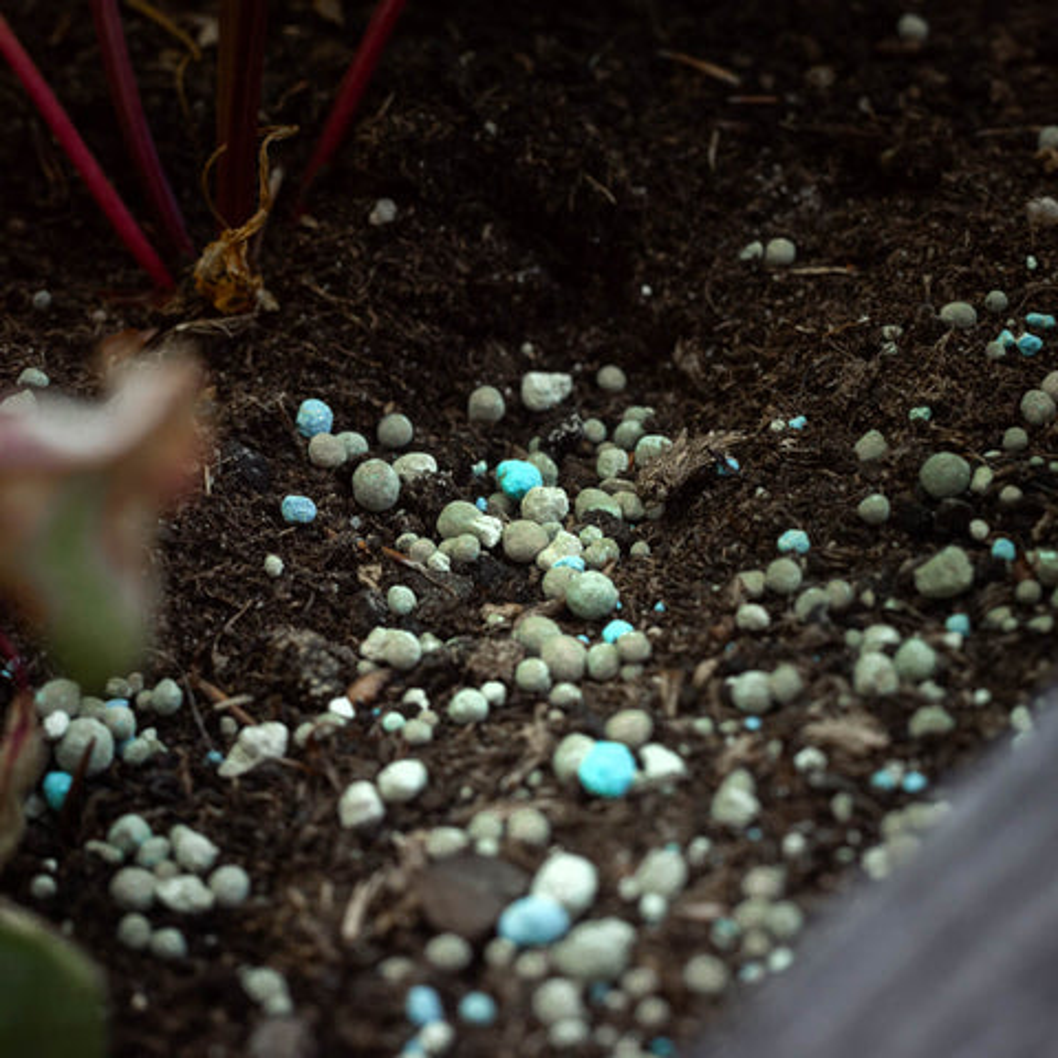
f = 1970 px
Is the twig in soil located at (704, 67) or is the small pebble located at (596, 951) the farther one from the camera? Ranking the twig in soil located at (704, 67) and the small pebble located at (596, 951) by depth, the farther comes out as the twig in soil.
how far away is the small pebble located at (596, 951) from the twig in soil located at (704, 67)
Roughly is fine. The small pebble located at (596, 951) lies at a distance from the twig in soil located at (704, 67) of about 13 cm.
